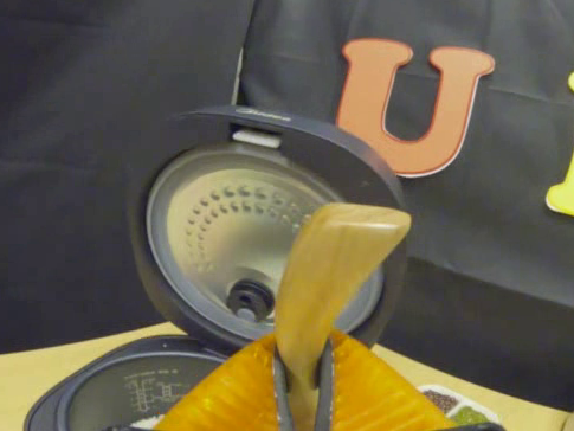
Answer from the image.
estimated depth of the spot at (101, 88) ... 31.1 in
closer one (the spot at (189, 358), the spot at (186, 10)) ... the spot at (189, 358)
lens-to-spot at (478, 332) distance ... 24.4 in
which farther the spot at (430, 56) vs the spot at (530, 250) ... the spot at (430, 56)
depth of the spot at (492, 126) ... 23.6 in
